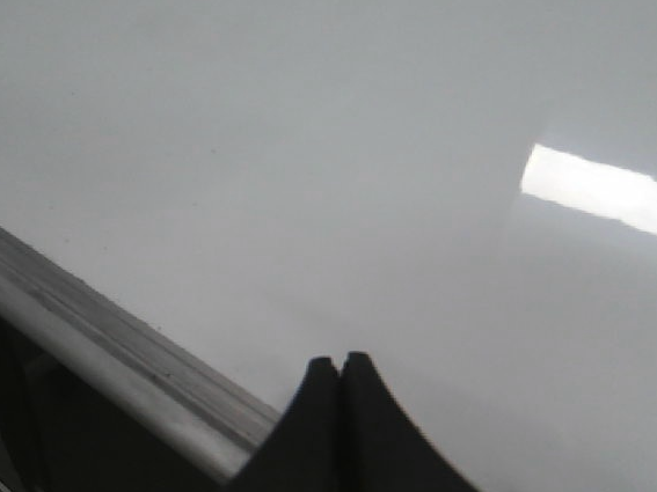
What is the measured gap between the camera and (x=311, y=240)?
0.17 meters

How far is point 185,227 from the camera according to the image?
7.16 inches

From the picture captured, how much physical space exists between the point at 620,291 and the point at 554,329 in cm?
1.8

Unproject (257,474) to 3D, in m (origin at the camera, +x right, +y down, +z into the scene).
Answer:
(-0.009, 0.029, 0.074)

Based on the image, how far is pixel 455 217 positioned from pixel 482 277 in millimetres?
19

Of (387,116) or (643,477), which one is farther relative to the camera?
(387,116)

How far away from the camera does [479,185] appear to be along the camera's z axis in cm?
15.7

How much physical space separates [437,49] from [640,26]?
5.5 centimetres

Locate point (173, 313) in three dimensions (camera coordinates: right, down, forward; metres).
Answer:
(-0.046, 0.020, 0.170)

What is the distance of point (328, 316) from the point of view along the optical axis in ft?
0.53

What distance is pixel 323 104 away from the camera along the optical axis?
0.590ft

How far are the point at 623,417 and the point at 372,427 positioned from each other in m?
0.08

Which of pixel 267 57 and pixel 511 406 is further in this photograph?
pixel 267 57

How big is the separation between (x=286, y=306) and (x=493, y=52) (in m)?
0.10

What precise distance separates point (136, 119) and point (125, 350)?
8.3 cm

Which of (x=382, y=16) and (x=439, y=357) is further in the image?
(x=382, y=16)

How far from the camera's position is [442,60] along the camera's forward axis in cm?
17.1

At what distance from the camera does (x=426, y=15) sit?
17.7 cm

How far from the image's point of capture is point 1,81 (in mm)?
221

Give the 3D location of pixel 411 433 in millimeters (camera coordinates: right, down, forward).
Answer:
(12, 28, 84)

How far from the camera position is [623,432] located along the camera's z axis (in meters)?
0.13
